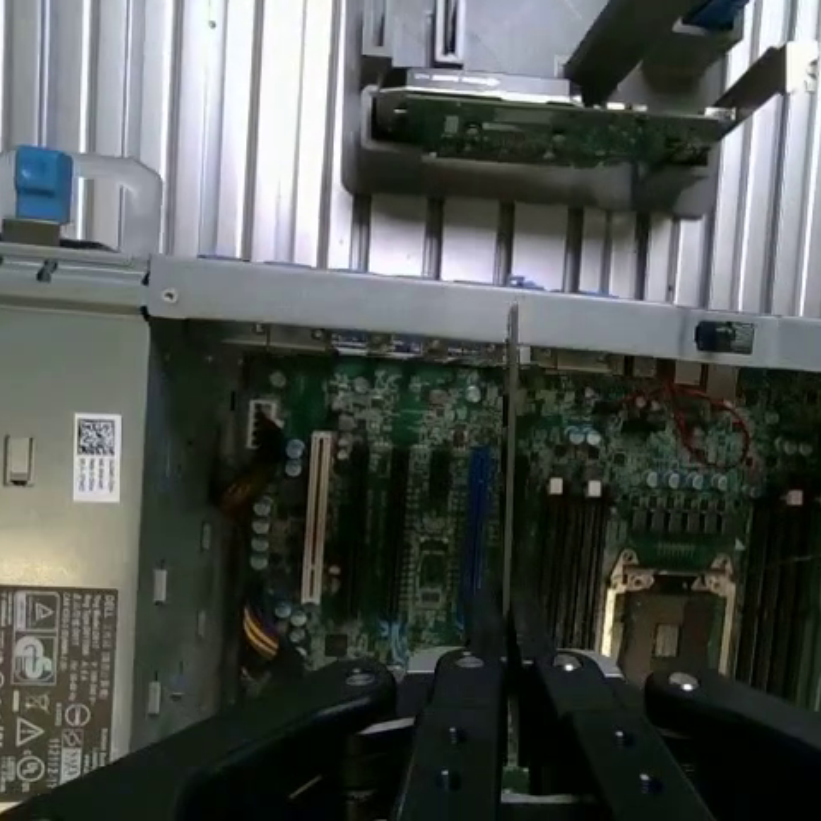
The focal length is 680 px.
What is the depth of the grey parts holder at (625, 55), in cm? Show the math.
Physical span ≈ 20.2 cm
Edges: (342, 109), (755, 109)
Span in the image = 755 − 342 = 413 px
Depth = focal length × physical span ÷ span in the image = 680 × 20.2 ÷ 413 = 33.3 cm
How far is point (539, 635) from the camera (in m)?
0.126
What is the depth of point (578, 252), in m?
0.378
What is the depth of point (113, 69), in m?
0.337
